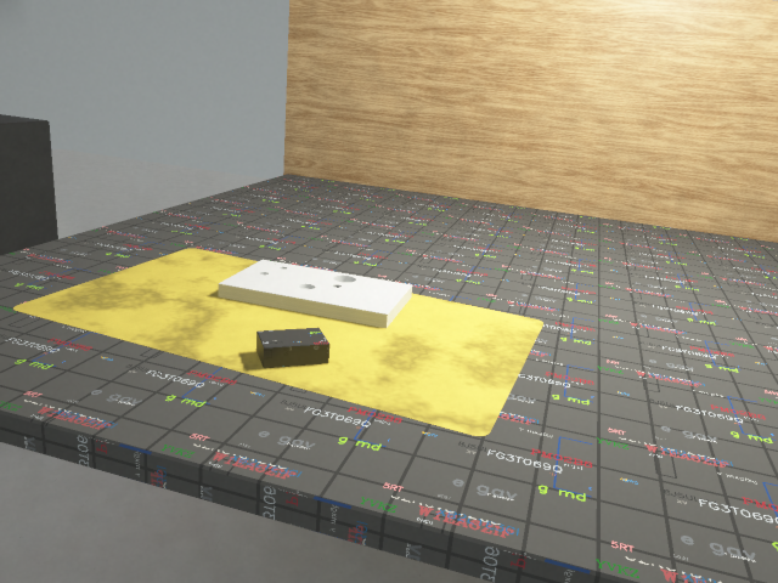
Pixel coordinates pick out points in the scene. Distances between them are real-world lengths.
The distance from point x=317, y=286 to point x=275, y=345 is 19.9 cm.
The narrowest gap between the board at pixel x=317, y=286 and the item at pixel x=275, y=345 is 8.3 cm.
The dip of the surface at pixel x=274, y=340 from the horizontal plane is 1 degree.
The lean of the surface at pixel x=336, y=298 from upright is 89 degrees.
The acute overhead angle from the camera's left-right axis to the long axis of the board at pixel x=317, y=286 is 16 degrees.
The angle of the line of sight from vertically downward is 71 degrees.
